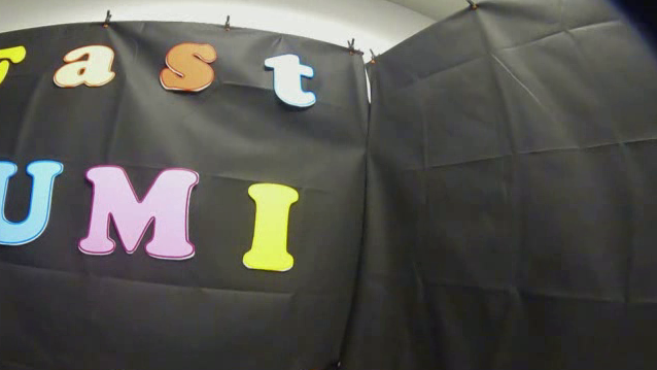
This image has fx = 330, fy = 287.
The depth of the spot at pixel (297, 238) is 43.1 in.
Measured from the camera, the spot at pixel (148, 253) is 34.3 in away.
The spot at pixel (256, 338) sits 37.3 in from the camera.
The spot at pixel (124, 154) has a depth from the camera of 36.2 in.
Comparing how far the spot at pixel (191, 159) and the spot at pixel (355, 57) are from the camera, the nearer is the spot at pixel (191, 159).
